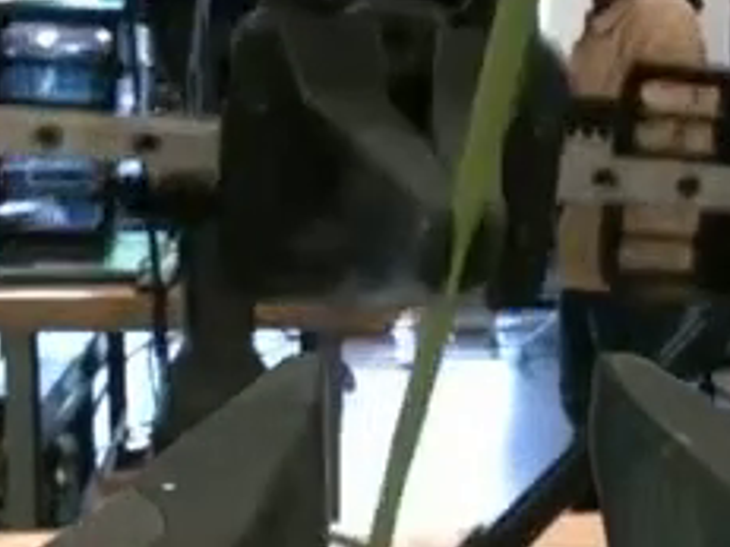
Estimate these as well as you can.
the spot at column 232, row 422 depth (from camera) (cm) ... 8.7
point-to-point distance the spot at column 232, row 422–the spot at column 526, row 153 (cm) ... 13.2
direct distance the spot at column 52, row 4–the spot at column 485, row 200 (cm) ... 11.2
